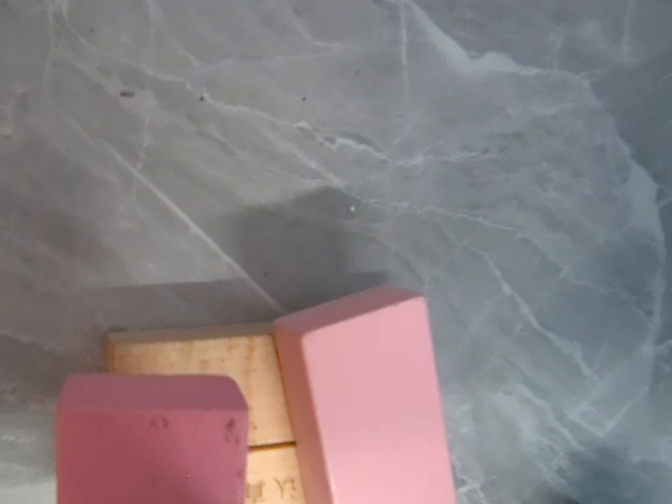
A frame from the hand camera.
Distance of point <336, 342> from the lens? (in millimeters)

120

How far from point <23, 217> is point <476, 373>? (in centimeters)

13

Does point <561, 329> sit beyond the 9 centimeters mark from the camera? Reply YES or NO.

YES

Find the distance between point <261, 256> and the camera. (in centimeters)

14

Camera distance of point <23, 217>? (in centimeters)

11

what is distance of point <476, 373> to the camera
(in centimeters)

18

